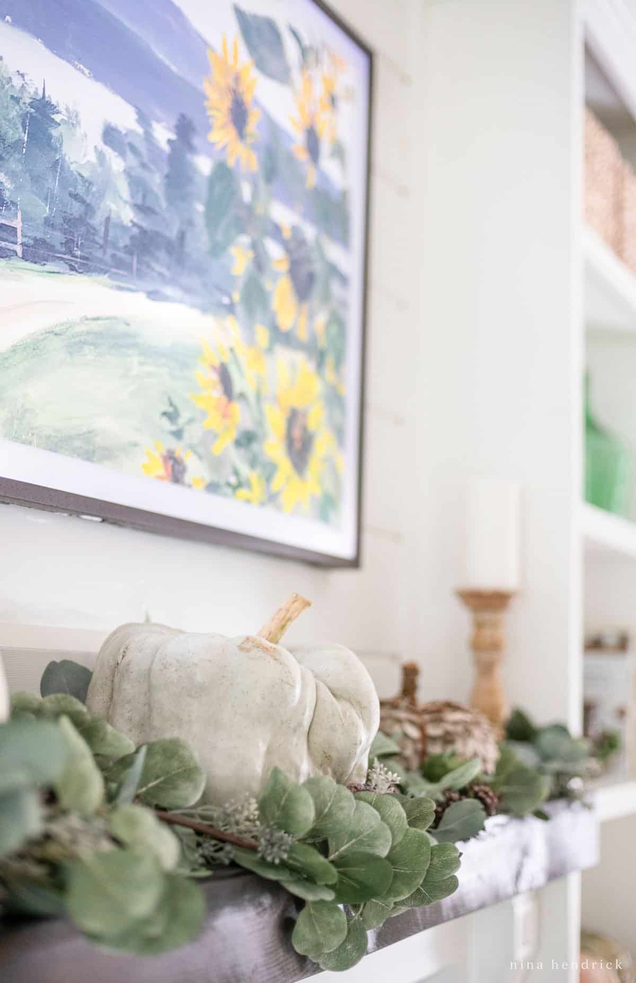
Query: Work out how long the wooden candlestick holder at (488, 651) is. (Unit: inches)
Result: ~7.1 inches
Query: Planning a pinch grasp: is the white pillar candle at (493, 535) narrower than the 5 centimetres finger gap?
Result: no
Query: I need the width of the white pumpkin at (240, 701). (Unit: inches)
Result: ~9.6 inches
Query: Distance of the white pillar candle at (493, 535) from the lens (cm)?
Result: ~201.7 centimetres
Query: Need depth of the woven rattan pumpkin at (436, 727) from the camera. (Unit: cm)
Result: ~168.8 centimetres
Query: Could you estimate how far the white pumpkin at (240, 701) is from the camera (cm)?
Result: ~131.5 centimetres
